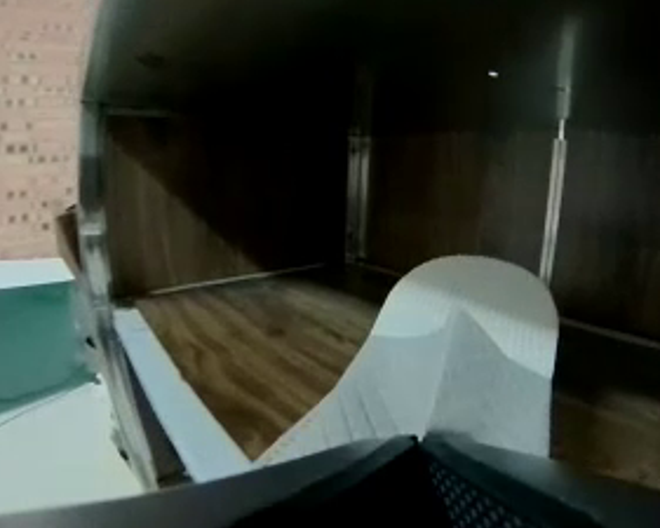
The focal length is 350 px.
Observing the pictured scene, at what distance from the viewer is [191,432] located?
21.1 centimetres

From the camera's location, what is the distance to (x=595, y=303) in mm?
342

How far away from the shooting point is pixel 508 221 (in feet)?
1.395

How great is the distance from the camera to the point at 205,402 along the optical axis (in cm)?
23.7

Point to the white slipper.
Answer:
[445, 350]

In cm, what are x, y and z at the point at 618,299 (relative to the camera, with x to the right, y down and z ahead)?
(32.8, 4.3, 31.8)

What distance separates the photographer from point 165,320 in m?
0.376

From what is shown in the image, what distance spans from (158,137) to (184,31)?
0.250 meters

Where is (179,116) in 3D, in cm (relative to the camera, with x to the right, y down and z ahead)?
(-20.4, -19.1, 45.2)

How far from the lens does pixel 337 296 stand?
470 mm

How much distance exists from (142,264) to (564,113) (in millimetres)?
561

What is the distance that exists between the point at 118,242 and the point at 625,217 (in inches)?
23.91

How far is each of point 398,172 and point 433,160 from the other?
0.253ft

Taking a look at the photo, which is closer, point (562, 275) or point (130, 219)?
point (562, 275)

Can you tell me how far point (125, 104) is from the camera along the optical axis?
400mm

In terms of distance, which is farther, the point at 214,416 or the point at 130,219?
the point at 130,219

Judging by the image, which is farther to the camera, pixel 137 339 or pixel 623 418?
pixel 137 339

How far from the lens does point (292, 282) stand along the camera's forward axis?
0.530 meters
